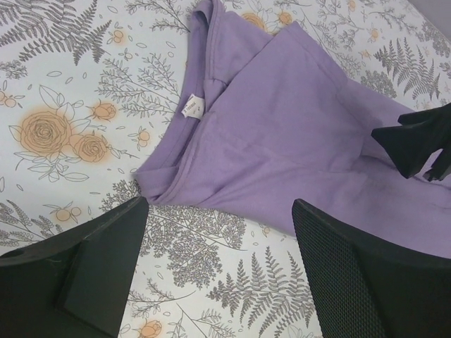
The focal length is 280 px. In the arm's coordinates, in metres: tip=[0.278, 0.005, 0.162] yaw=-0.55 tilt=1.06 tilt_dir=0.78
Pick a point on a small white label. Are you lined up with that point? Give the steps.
Small white label: at (194, 107)
Where the gripper would land if lowered vertically: (167, 206)
Gap right in the image ≈ 0.029 m
Gap up in the image ≈ 0.106 m
Image right, in the arm's axes = (cos(yaw), sin(yaw)) = (cos(-0.55), sin(-0.55)) = (0.853, -0.523)
Image up, in the arm's axes = (-sin(yaw), cos(yaw)) = (0.523, 0.853)
Move = gap right × image right + gap up × image up = 0.029 × (0.853, -0.523) + 0.106 × (0.523, 0.853) = (0.080, 0.075) m
New position = tip + move = (0.278, 0.005) + (0.080, 0.075) = (0.358, 0.080) m
Distance to move = √(0.080² + 0.075²) = 0.110 m
Lined up (within 0.02 m)? 0.110 ≥ 0.02, so no
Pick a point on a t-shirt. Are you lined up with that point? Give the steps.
T-shirt: at (280, 136)
Where the gripper would land if lowered vertically: (167, 206)
Gap right in the image ≈ 0.142 m
Gap up in the image ≈ 0.087 m
Image right, in the arm's axes = (cos(yaw), sin(yaw)) = (cos(-0.55), sin(-0.55)) = (0.853, -0.523)
Image up, in the arm's axes = (-sin(yaw), cos(yaw)) = (0.523, 0.853)
Move = gap right × image right + gap up × image up = 0.142 × (0.853, -0.523) + 0.087 × (0.523, 0.853) = (0.167, 0.000) m
New position = tip + move = (0.278, 0.005) + (0.167, 0.000) = (0.445, 0.005) m
Distance to move = √(0.167² + 0.000²) = 0.167 m
Lined up (within 0.02 m)? 0.167 ≥ 0.02, so no
